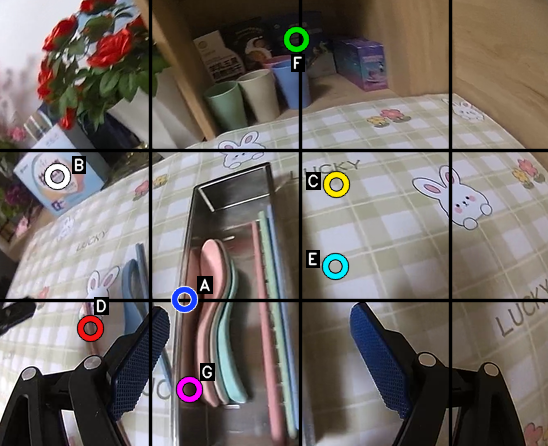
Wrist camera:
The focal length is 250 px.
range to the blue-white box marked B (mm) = 519
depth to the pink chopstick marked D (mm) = 239
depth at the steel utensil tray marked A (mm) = 192
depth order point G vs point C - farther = point C
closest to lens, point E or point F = point E
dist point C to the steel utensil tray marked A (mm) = 208
